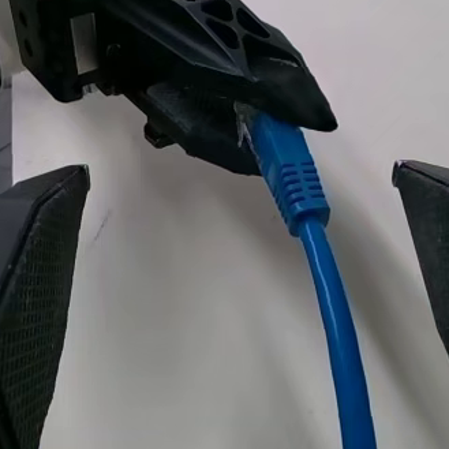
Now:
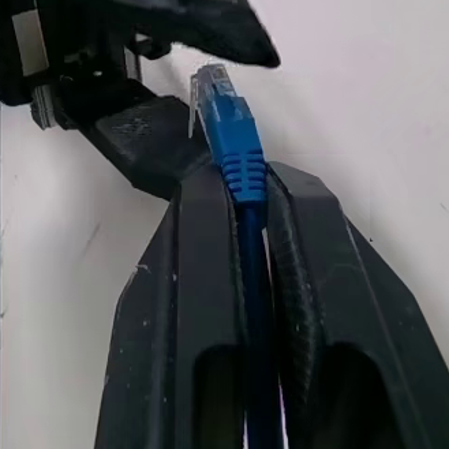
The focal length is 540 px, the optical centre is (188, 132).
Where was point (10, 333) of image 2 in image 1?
hidden
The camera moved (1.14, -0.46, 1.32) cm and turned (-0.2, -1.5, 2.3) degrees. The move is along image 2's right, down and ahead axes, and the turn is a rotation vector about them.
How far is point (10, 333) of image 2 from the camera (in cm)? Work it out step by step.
Match in image 1: hidden, so can't triangulate
Estimated depth ≈ 21.2 cm
